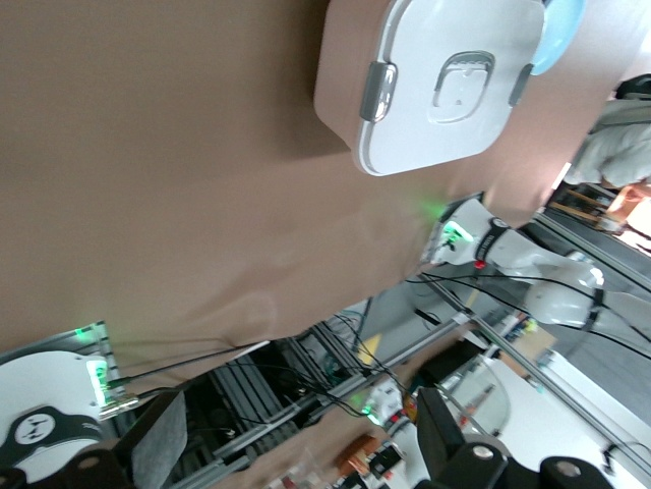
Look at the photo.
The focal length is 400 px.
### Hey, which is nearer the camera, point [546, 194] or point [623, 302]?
point [623, 302]

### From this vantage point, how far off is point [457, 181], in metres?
roughly 1.038m

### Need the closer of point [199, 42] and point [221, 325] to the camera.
point [199, 42]

